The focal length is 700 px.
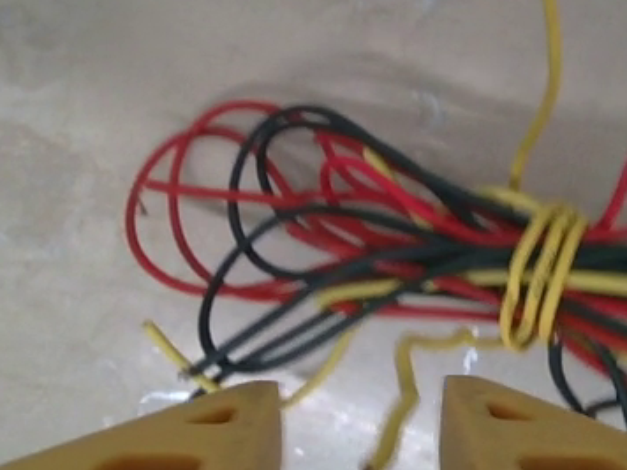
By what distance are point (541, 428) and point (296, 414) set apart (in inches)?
6.68

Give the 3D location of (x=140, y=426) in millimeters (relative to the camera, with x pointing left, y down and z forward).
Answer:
(19, 21, 80)

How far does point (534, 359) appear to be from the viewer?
214 millimetres

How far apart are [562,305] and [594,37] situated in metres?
0.087

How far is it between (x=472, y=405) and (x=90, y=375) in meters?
0.205

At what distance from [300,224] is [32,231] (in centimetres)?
10.4

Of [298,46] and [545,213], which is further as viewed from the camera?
[298,46]

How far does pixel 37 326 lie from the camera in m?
0.265

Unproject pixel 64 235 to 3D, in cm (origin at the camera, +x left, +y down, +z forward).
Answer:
(8.9, -0.1, 25.6)

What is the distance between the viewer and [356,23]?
215mm

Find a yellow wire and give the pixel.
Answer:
(539, 261)

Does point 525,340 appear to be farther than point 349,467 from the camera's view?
No

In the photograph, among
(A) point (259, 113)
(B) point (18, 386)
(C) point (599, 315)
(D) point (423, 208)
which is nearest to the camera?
(C) point (599, 315)

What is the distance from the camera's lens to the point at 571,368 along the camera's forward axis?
8.31 inches

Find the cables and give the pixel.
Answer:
[381, 254]

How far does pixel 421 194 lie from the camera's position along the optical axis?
0.677 ft

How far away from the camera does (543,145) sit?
8.03 inches

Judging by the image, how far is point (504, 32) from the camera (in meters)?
0.202

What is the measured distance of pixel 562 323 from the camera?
0.532 feet
